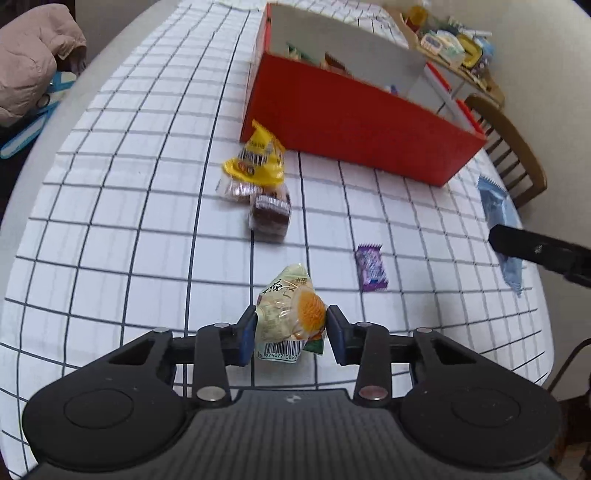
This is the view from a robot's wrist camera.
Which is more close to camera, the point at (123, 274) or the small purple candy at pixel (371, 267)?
The point at (123, 274).
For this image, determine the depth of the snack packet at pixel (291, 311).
5.4 in.
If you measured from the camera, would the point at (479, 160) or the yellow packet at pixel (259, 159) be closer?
The yellow packet at pixel (259, 159).
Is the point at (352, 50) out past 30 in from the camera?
No.
